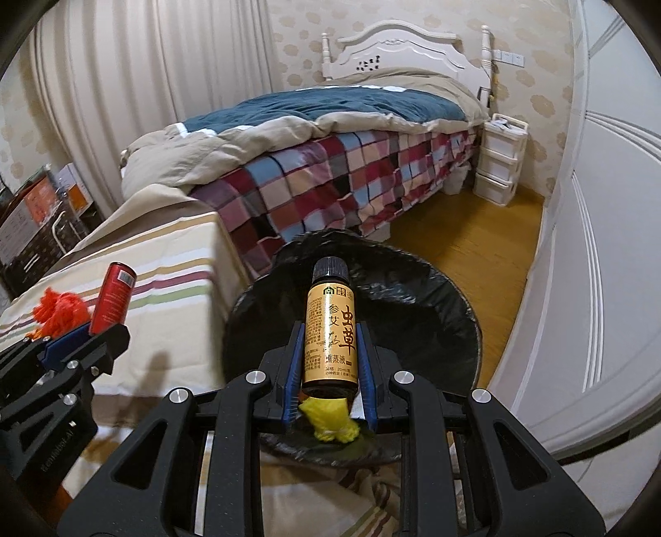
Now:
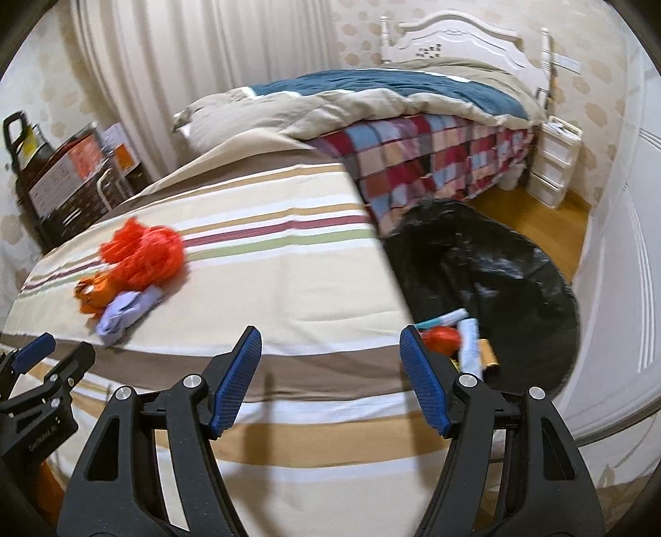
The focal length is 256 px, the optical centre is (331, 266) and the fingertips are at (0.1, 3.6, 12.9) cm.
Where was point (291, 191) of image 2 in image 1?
[166, 248]
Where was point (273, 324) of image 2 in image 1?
[126, 371]
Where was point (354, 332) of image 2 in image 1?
[169, 382]
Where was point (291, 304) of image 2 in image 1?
[137, 356]
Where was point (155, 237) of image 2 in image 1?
[63, 302]
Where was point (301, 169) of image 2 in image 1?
[182, 222]
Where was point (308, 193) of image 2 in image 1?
[177, 250]
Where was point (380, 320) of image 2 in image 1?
[187, 372]
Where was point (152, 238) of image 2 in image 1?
[61, 303]
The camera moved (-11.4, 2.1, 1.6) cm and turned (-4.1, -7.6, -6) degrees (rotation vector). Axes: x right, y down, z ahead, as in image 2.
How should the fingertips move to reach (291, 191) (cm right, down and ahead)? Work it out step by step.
Match in image 1: (166, 248)
Lens distortion: too large to triangulate
Depth by eye ≈ 26.3 cm
Right of the camera ≈ -4.3 cm
Down from the camera ≈ -8.1 cm
Offset = (right, down, depth) − fingertips = (-4.3, -8.1, 26.3) − (0.1, 3.6, 12.9) = (-4.4, -11.7, 13.4) cm
Would the fingertips close on that exact spot? no
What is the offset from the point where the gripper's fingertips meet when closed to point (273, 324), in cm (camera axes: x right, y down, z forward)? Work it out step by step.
Match in image 1: (126, 371)
Lens distortion: too large to triangulate
Depth by eye ≈ 15.2 cm
Right of the camera ≈ -3.6 cm
Down from the camera ≈ 3.5 cm
Offset = (right, down, depth) − fingertips = (-3.6, 3.5, 15.2) − (0.1, 3.6, 12.9) = (-3.7, -0.1, 2.3) cm
Would the fingertips close on that exact spot? no
